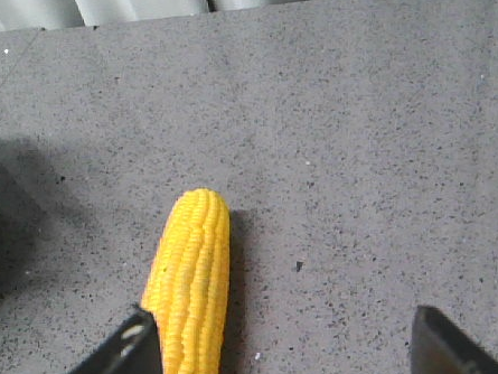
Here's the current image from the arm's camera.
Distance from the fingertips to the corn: 7.5 in.
